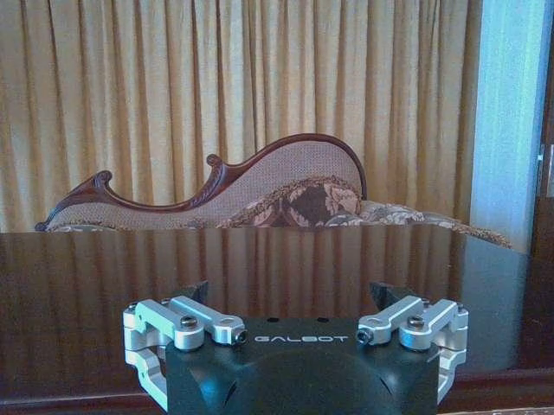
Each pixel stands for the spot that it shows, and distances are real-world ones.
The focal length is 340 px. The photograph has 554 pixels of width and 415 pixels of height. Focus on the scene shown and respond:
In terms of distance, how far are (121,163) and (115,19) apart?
0.906m

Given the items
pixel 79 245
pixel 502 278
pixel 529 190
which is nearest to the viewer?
pixel 502 278

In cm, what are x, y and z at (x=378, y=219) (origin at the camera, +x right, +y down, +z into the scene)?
(43.0, 3.7, 137.8)

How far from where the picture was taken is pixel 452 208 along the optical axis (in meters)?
2.452

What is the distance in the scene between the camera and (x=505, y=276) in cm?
36.2

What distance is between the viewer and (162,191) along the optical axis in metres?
2.264

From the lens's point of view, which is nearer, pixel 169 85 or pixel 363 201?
pixel 363 201

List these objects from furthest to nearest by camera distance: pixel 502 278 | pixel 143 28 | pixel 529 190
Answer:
pixel 143 28, pixel 529 190, pixel 502 278

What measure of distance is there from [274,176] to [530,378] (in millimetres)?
1551

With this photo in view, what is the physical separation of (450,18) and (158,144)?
7.112 ft

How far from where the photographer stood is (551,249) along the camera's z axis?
1.544 meters

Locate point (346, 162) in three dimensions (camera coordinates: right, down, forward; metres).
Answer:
(0.387, -0.248, 1.782)

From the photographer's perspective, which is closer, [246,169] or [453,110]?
[246,169]

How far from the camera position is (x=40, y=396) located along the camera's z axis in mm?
183

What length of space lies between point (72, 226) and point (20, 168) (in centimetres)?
107.6

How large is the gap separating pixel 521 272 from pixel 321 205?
1.149m

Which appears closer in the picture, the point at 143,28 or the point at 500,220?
the point at 500,220

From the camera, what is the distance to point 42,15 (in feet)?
6.768

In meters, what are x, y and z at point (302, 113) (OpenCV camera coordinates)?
(0.201, -0.657, 2.305)

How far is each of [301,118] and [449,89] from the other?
1075 mm

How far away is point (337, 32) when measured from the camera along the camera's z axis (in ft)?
7.393

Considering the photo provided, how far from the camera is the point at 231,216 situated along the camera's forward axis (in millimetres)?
1591

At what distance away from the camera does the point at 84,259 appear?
429 millimetres
